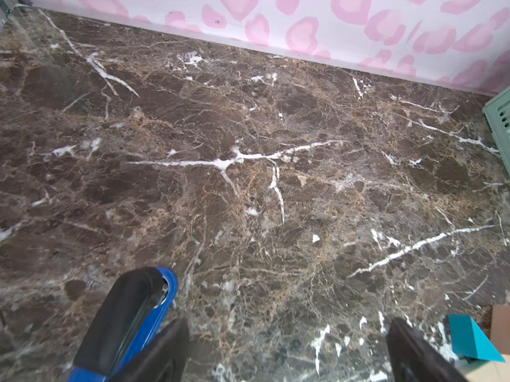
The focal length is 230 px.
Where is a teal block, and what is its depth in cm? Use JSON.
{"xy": [471, 343], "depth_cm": 25.7}
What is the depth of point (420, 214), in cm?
33.4
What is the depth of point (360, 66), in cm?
41.3
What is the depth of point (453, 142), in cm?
41.3
